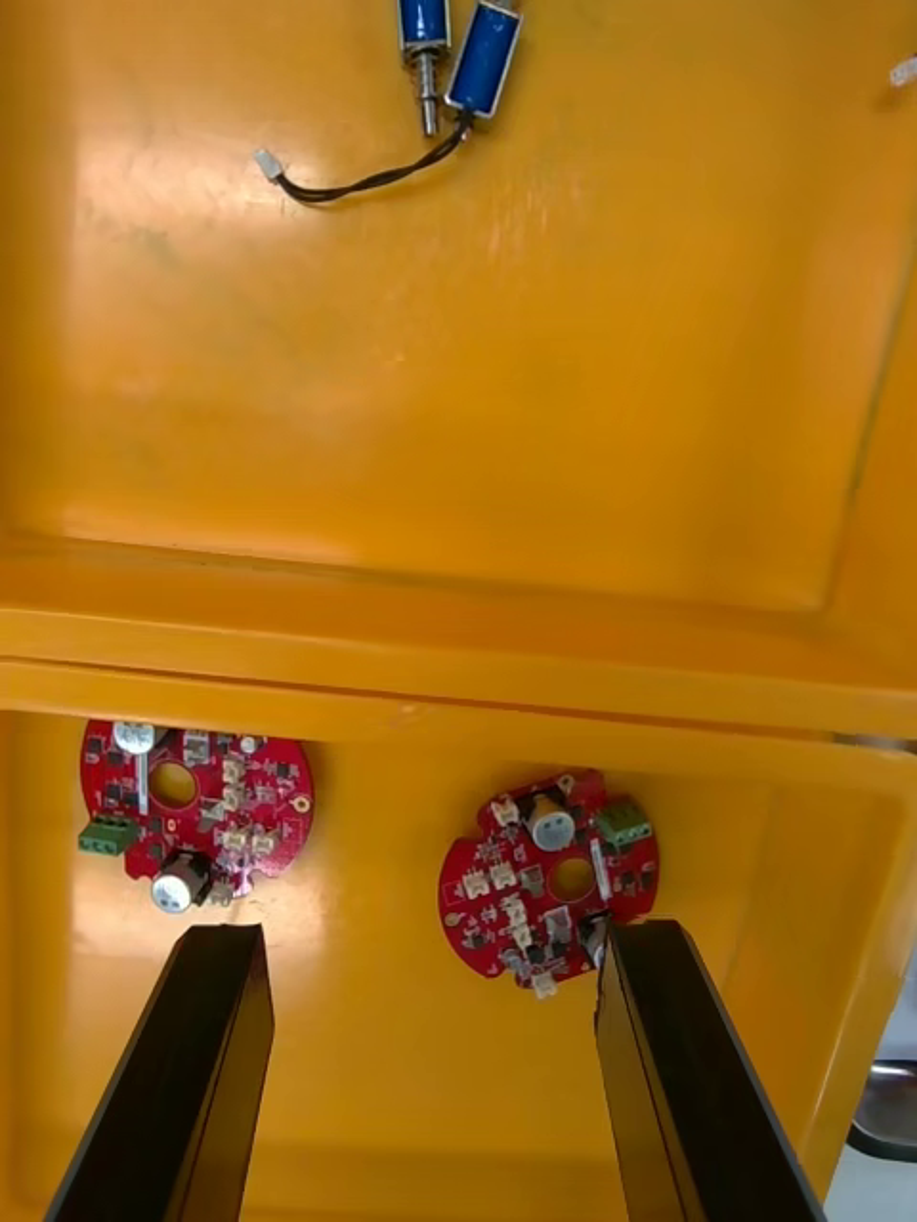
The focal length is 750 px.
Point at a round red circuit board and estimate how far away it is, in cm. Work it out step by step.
Position in the image: (258, 804)
Opposite edges: (86, 804), (310, 826)
Apparent size = √((310 − 86)² + (826 − 804)²) = 225 px
Physical size ≈ 8.8 cm
Distance from the camera = focal length × physical size ÷ apparent size = 750 × 8.8 ÷ 225 = 29.3 cm
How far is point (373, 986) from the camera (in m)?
0.314
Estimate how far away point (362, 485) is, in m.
0.262
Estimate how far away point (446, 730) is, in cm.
21.7
